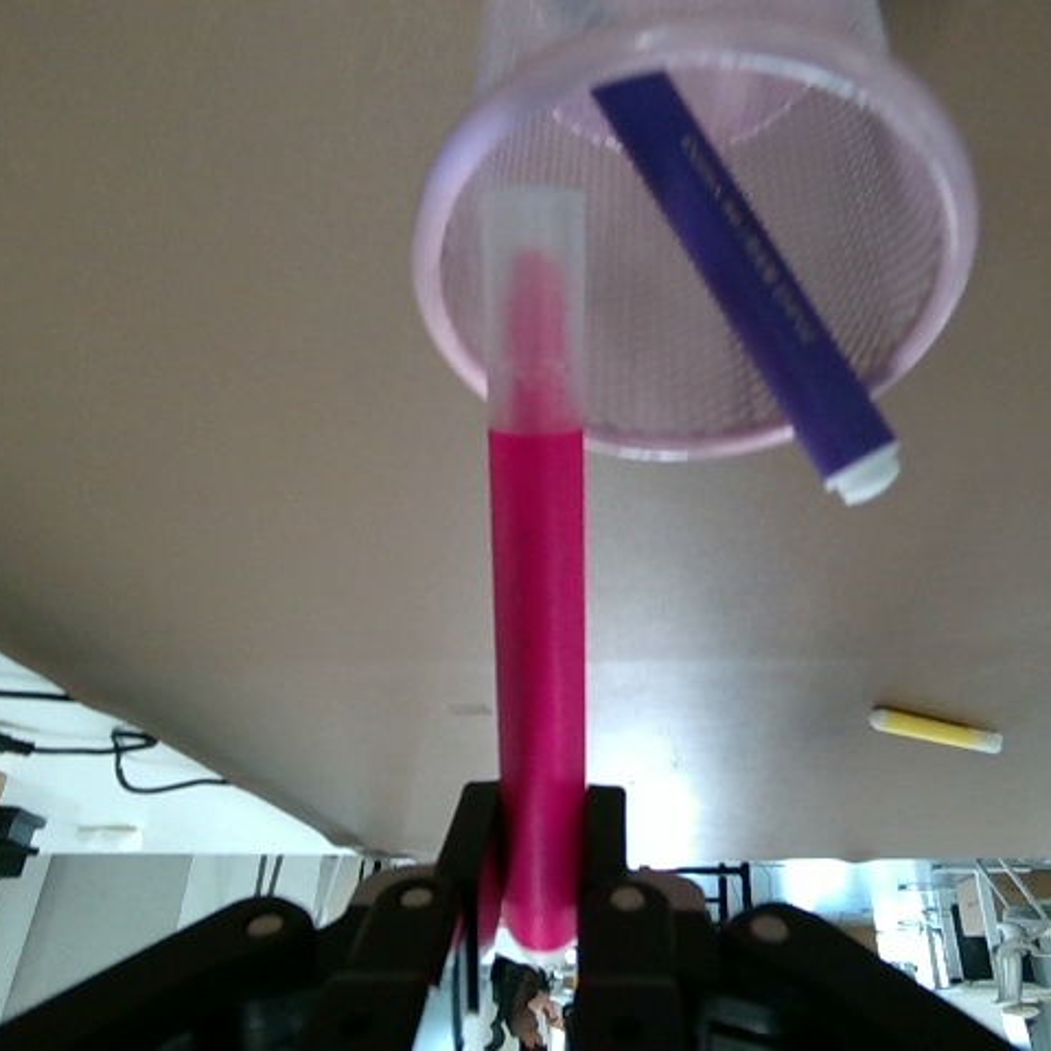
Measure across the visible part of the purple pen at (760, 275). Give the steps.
Physical span ≈ 1.3 cm
Edge pixels: (717, 303), (786, 260)
Apparent span = √((786 - 717)² + (303 - 260)²) = 81 px
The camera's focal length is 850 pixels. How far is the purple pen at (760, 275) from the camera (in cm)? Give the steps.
Depth = focal length · physical span / apparent span = 850 · 1.3 / 81 = 13.6 cm
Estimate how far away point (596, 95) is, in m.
0.154
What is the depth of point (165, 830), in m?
1.058
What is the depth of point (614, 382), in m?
0.189
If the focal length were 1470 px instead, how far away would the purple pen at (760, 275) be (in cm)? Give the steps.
Depth = focal length · physical span / apparent span = 1470 · 1.3 / 81 = 23.6 cm
